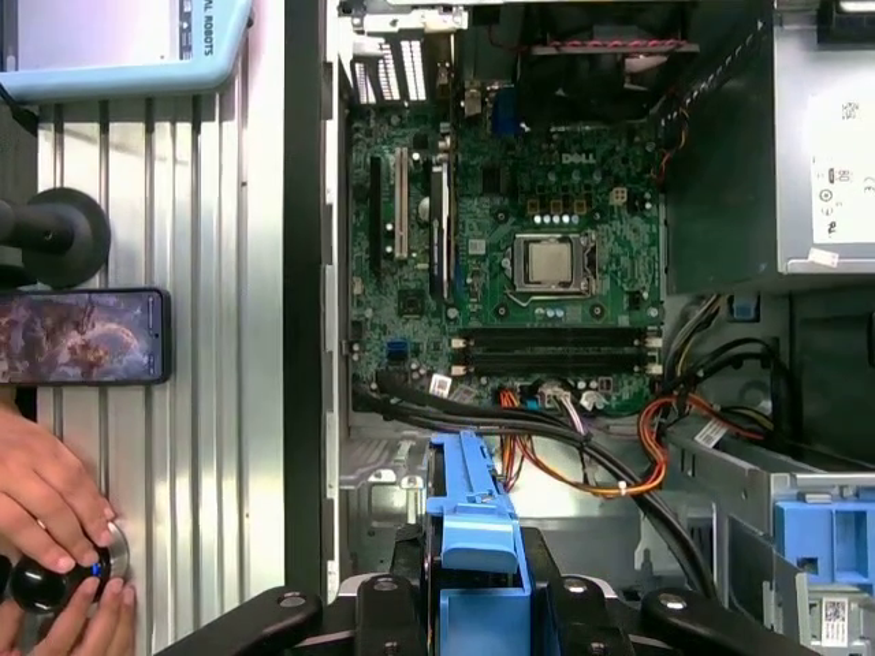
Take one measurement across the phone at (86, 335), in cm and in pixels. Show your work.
Real size: about 7.8 cm
Edge pixels: (86, 290), (86, 384)
Size in the image = 384 - 290 = 94 px
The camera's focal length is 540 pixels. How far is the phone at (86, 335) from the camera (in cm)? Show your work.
Distance from the camera = focal length * real size / size in the image = 540 * 7.8 / 94 = 44.8 cm
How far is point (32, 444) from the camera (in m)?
0.426
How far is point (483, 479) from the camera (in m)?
0.166
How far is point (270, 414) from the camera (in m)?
0.448
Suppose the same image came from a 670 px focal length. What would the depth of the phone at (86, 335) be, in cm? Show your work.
Distance from the camera = focal length * real size / size in the image = 670 * 7.8 / 94 = 55.6 cm
